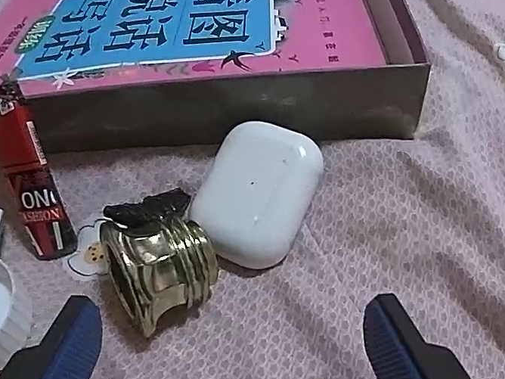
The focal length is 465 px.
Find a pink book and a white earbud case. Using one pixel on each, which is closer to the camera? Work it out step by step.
Pink book: pixel (165, 23), depth ≈ 28.2 cm
White earbud case: pixel (260, 189), depth ≈ 18.1 cm
Depths: 18.1 < 28.2
Closer: white earbud case
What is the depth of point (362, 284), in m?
0.169
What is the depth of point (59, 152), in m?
0.228
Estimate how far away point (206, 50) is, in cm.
25.7
